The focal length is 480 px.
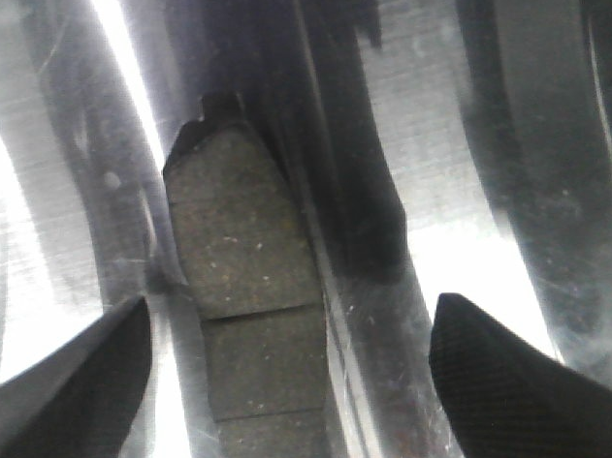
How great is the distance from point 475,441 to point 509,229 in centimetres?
7.9

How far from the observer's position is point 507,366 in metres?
0.090

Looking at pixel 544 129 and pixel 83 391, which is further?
pixel 544 129

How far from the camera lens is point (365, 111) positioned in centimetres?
13.9

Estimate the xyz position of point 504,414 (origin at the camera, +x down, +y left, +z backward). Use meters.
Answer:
(0.030, -0.032, -0.081)

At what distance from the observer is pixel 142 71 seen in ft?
0.428

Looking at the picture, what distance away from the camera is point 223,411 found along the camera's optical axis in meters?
0.144

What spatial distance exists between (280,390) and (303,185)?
2.39 inches

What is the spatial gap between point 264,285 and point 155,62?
0.224ft

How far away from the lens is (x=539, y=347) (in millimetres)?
167

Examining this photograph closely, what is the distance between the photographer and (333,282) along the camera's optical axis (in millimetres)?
154

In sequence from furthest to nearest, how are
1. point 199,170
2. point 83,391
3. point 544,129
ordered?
point 544,129
point 199,170
point 83,391

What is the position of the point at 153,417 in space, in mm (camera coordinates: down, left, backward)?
(64, 52, -166)

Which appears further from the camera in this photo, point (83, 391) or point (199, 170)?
point (199, 170)

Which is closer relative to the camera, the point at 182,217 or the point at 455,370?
the point at 455,370

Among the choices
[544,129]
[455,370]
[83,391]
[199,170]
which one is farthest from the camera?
[544,129]

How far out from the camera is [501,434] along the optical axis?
82 mm

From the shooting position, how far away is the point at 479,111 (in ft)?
0.468

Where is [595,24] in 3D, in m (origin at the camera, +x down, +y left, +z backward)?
(-0.058, -0.082, -0.136)

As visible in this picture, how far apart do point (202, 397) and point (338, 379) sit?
4.6 centimetres

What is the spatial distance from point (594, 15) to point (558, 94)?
0.078ft

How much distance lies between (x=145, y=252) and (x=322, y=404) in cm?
6.8

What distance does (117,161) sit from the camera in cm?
13.6
